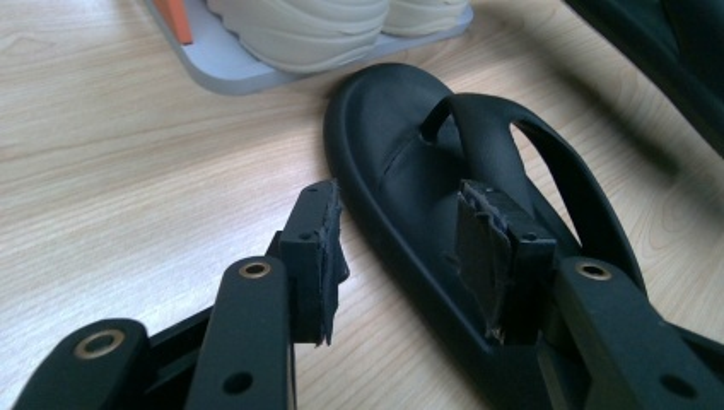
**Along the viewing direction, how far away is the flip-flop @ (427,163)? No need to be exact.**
21 cm

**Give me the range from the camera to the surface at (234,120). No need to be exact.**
20 cm

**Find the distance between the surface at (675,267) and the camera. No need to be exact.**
27 cm

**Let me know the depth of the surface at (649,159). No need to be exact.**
33 cm

